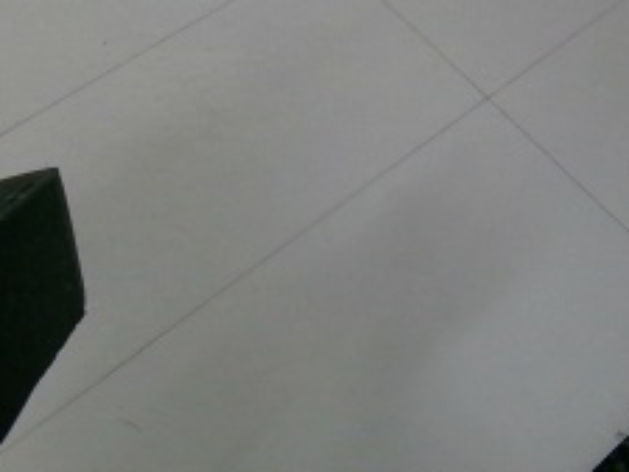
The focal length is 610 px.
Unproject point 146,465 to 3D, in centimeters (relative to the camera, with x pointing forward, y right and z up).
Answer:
(17.0, -4.7, -6.4)

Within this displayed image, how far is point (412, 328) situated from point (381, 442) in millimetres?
35

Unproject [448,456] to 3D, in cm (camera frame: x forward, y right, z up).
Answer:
(16.8, 3.8, -6.2)

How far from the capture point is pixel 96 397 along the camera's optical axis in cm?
17.8

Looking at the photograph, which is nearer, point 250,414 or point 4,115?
point 250,414

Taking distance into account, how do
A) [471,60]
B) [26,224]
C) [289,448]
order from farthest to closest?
[471,60], [289,448], [26,224]

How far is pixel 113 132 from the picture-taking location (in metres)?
0.213

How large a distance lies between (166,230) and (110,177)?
1.11 inches

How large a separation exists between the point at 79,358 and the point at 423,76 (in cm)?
14.8

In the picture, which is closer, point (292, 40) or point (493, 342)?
point (493, 342)

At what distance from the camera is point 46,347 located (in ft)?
0.279

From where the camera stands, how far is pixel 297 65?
22.2cm

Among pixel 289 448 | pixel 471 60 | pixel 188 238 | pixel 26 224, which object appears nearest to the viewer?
pixel 26 224

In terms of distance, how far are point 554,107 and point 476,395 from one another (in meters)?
0.106

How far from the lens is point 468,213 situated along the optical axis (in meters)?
0.197

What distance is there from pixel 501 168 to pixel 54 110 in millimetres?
156

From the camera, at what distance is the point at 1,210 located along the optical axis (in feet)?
0.249

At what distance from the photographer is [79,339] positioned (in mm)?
185

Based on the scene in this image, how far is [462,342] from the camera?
18.0 centimetres

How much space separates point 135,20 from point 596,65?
0.564ft

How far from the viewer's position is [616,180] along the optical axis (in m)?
0.200

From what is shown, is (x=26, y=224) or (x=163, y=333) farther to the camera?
(x=163, y=333)

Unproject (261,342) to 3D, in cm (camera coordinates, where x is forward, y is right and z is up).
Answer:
(18.2, -1.6, -3.2)
